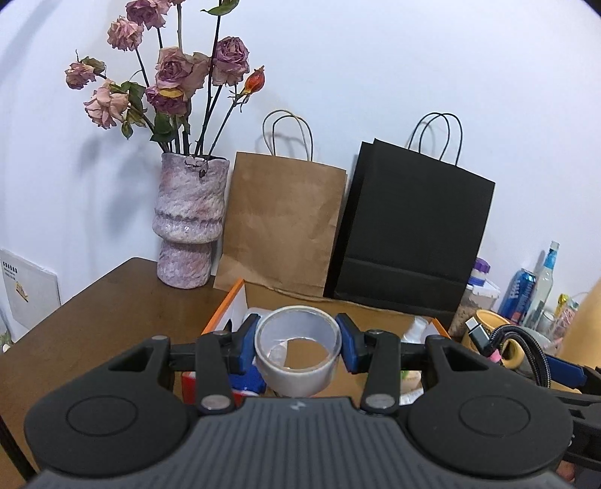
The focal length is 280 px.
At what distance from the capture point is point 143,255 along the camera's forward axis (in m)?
0.587

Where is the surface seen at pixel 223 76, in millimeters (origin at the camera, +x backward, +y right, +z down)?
(-319, -103, -237)

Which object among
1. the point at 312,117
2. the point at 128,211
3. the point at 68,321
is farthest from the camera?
the point at 128,211

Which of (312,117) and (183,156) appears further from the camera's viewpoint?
(312,117)

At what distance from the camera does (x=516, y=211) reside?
53.3 centimetres

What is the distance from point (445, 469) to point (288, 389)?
3.79 inches

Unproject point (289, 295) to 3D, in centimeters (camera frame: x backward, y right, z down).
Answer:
(-42.9, -1.4, 6.8)

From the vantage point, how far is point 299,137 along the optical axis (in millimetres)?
510

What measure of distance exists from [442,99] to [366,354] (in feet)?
1.916

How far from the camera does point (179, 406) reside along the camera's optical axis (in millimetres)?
54

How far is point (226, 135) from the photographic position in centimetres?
51.0

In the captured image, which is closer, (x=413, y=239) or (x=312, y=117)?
(x=413, y=239)

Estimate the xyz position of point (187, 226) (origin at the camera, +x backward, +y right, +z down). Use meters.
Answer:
(-0.439, -0.185, -0.041)

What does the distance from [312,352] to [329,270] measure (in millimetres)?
188

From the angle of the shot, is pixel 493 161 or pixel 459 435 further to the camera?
pixel 493 161

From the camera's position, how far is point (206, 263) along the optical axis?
0.509m

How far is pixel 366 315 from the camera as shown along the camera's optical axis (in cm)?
43.0

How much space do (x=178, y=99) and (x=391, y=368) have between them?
38.9 centimetres

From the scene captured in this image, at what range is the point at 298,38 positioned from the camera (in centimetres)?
44.6

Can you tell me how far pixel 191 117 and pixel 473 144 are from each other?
0.602 metres

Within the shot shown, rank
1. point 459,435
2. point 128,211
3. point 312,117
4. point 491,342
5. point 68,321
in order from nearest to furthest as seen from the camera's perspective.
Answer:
point 459,435 < point 491,342 < point 68,321 < point 312,117 < point 128,211

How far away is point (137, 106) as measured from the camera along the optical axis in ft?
1.267

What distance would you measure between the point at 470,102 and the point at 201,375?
26.39 inches
